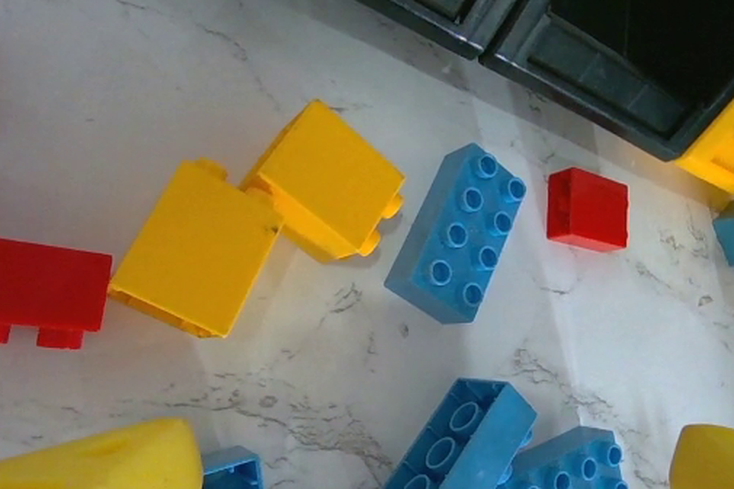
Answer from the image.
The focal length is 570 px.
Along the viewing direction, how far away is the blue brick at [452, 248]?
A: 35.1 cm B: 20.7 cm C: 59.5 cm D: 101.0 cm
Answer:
B
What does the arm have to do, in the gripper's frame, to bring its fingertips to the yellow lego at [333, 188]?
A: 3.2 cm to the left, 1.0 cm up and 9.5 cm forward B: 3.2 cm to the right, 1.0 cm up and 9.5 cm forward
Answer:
A
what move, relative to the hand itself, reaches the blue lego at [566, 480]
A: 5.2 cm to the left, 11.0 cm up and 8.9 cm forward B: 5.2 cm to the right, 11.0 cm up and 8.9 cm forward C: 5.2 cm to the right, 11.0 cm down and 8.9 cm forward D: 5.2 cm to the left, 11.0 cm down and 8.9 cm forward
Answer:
C
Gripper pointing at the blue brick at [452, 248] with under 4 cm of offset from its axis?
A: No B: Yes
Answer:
B
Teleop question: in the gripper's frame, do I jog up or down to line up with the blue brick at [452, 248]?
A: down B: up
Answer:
A
